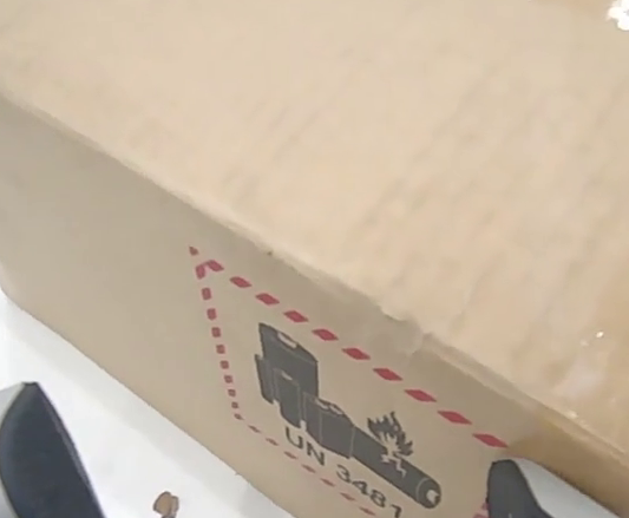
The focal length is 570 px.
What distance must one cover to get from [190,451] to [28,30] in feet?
0.57

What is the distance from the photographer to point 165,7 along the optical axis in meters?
0.17

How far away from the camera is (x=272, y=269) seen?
0.401ft

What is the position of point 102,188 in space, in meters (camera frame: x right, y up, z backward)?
(-0.054, 0.018, -0.152)

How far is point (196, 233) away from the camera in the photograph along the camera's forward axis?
0.13 metres

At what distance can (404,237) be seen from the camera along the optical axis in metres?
0.12

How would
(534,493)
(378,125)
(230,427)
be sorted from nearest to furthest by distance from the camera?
(534,493), (378,125), (230,427)

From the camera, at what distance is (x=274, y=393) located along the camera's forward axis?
160 mm

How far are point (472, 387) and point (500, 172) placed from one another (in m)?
0.05

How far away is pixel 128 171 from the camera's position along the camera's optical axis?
0.453ft

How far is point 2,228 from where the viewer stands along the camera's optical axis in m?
0.23

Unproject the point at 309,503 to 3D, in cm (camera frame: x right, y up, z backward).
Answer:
(-0.2, -9.2, -20.2)

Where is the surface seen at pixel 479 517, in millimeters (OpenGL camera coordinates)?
(40, -61, -125)

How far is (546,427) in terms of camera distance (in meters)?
0.09

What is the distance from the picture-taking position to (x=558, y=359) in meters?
0.10

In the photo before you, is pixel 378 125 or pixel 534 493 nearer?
pixel 534 493

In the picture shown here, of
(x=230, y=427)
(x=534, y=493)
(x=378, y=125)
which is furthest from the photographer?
(x=230, y=427)

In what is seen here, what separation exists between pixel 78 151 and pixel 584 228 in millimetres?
118

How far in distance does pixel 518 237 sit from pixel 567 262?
0.034 feet

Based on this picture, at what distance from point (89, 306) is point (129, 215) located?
0.303ft

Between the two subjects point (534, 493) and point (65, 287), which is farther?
point (65, 287)

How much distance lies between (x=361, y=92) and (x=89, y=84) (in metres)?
0.07
